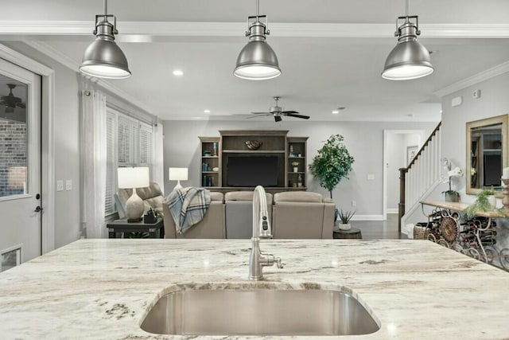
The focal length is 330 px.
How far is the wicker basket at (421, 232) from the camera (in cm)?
483.2
